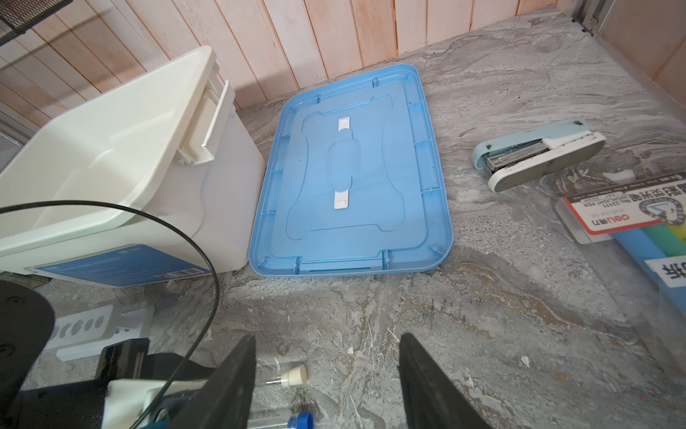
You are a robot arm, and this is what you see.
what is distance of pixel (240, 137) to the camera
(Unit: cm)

Roughly 33 cm.

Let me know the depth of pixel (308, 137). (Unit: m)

Roughly 0.41 m from the viewpoint.

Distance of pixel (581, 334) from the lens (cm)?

Roughly 19 cm from the viewpoint.

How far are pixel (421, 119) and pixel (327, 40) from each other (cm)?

Roughly 23 cm in a straight line.

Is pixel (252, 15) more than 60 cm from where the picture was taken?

No.

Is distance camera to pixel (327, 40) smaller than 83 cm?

Yes.

